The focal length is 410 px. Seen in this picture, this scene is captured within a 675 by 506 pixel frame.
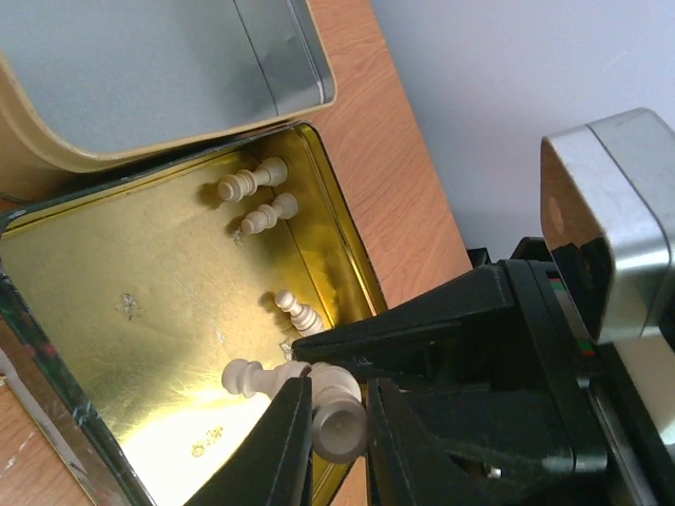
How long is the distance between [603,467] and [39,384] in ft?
0.536

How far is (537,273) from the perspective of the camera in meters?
0.142

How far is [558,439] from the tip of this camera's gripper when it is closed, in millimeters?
60

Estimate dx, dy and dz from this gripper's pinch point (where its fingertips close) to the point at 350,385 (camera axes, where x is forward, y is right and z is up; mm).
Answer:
(12, 3, 1)

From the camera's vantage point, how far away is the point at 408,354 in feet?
0.537

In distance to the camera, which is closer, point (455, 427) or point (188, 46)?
point (455, 427)

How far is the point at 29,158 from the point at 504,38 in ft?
1.696

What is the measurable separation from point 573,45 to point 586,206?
48.9 centimetres

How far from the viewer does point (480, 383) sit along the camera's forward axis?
0.152m

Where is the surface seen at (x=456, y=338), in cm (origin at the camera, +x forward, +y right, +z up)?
(14.3, 4.2, -2.9)

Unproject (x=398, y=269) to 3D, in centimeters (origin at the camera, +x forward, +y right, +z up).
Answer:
(40.2, 6.2, -1.5)

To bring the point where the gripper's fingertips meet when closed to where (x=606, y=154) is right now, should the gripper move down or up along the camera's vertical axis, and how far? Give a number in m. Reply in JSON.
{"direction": "up", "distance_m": 0.057}

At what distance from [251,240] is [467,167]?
427mm

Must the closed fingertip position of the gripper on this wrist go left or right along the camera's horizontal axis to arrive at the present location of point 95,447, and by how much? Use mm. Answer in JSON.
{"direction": "left", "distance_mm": 74}

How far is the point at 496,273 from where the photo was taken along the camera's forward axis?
141mm

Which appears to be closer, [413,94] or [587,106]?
[587,106]

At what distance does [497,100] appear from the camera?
0.524 meters

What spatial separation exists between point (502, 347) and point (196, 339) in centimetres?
14.4

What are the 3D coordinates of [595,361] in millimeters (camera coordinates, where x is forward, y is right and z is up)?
(121, 77, -32)

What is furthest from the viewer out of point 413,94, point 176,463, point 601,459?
point 413,94

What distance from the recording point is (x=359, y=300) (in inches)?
10.73

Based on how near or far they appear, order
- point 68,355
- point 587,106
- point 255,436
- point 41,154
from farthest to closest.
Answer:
point 587,106, point 68,355, point 41,154, point 255,436

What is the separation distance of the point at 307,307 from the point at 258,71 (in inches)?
6.48

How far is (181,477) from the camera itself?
189 millimetres

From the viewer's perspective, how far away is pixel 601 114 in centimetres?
48.7

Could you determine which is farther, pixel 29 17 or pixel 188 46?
pixel 188 46

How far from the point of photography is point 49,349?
4.52 inches
